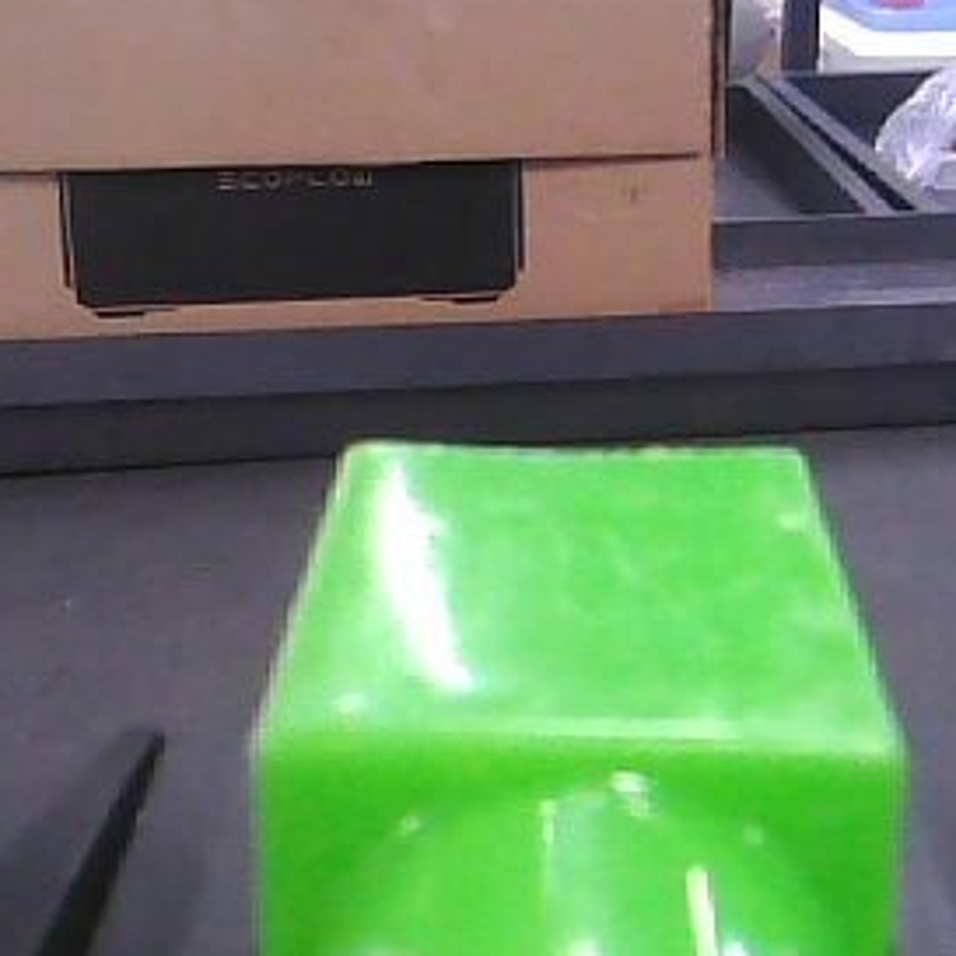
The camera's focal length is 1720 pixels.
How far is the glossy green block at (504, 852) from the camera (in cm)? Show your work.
Actual span ≈ 3.3 cm
Endpoints: (257, 852), (898, 852)
Apparent span = 898 − 257 = 641 px
Depth = focal length × actual span ÷ apparent span = 1720 × 3.3 ÷ 641 = 8.9 cm
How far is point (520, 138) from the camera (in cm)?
89.3
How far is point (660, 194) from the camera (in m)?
0.920
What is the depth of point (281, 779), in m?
0.088
